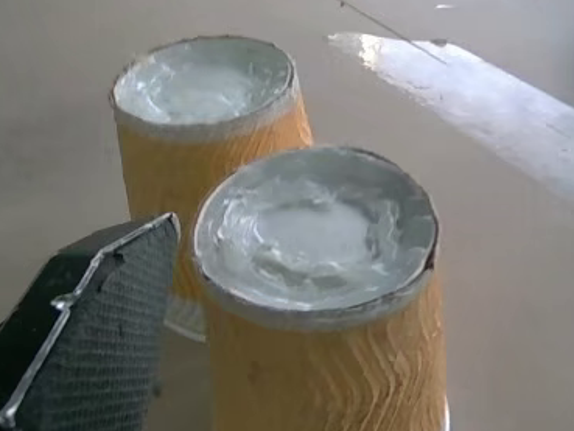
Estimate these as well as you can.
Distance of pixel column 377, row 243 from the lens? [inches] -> 5.2 inches from the camera.
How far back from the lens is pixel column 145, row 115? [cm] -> The depth is 17.7 centimeters.
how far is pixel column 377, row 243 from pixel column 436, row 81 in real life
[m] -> ~0.213 meters
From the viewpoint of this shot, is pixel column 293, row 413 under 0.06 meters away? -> No
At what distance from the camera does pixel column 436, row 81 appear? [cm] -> It's roughly 32.0 centimeters from the lens.
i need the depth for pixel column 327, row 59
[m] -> Close to 0.348 meters.
